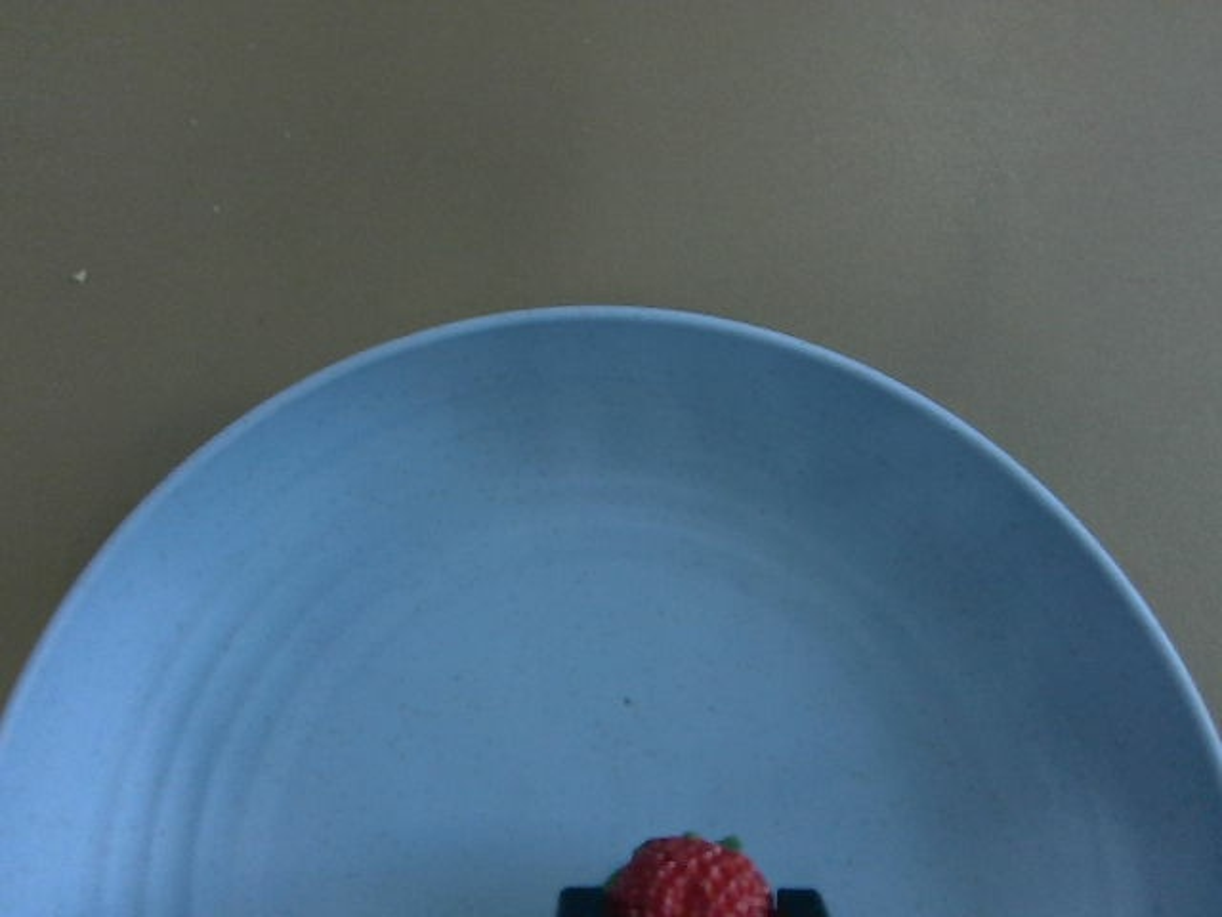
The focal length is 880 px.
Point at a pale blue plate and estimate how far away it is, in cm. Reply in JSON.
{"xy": [541, 591], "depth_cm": 18.3}
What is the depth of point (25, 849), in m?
0.158
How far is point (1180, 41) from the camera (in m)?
0.201
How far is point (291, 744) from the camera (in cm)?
17.9
